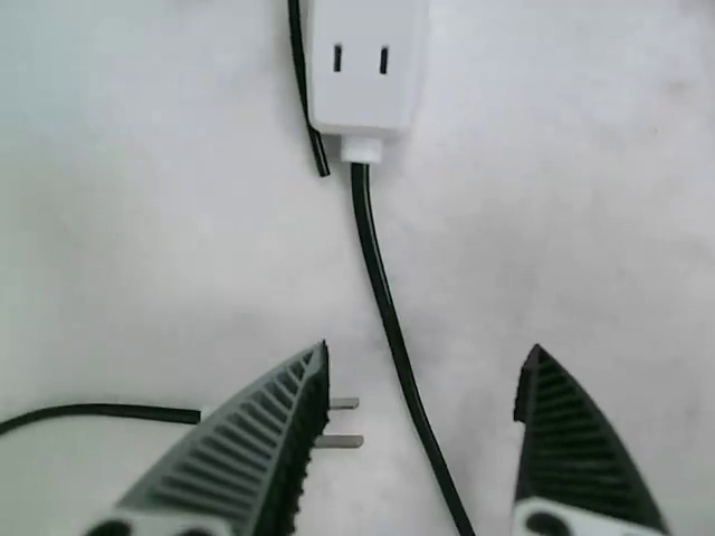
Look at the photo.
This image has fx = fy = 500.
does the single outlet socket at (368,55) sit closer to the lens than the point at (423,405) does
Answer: Yes.
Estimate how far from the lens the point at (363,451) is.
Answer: 16.5 cm.
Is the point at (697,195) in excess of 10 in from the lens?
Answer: No.
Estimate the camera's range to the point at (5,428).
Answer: 18.2 cm.
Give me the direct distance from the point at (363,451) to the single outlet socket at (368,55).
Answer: 12.0 cm.
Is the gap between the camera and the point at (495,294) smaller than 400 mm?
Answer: Yes.
